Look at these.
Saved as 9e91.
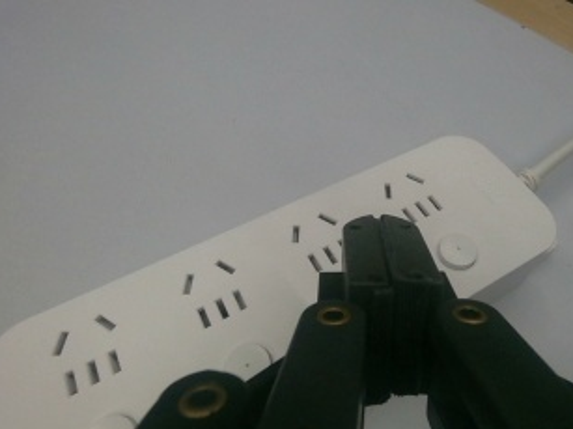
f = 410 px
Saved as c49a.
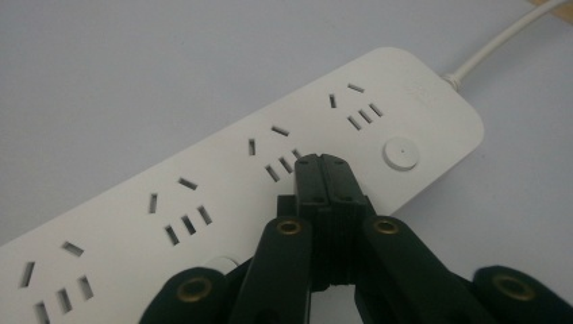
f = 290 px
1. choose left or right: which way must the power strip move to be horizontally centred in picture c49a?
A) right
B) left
B
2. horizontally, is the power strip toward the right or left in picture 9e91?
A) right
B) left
B
